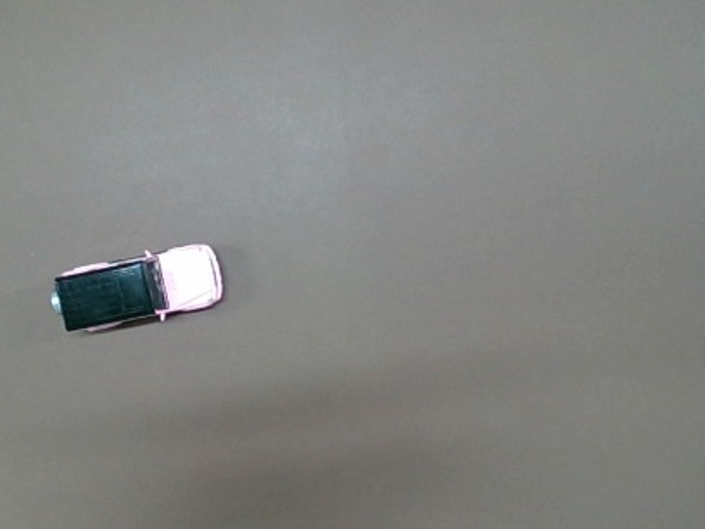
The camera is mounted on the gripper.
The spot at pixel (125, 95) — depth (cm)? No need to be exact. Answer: 54 cm
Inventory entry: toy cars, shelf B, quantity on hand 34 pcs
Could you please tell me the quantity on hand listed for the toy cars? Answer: 34 pcs
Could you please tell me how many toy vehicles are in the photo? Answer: There is one toy vehicle in the photo.
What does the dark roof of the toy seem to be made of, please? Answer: Shiny plastic, it seems
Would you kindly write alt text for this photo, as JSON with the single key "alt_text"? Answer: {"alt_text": "A pink toy car with a dark roof on a plain grey-brown surface, seen from above."}
